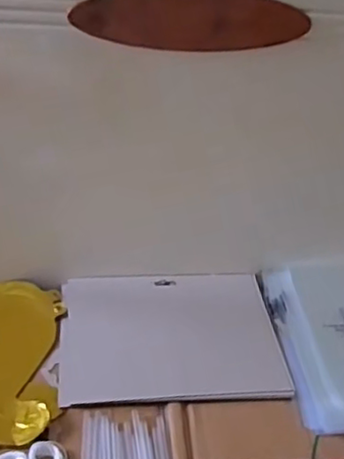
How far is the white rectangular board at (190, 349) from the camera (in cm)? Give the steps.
Opposite edges: (59, 346), (277, 337)
Actual size ≈ 20.7 cm
Apparent size = √((277 - 59)² + (346 - 337)²) = 218 px
Focal length ≈ 630 px
Distance from the camera = focal length · actual size / apparent size = 630 · 20.7 / 218 = 59.8 cm
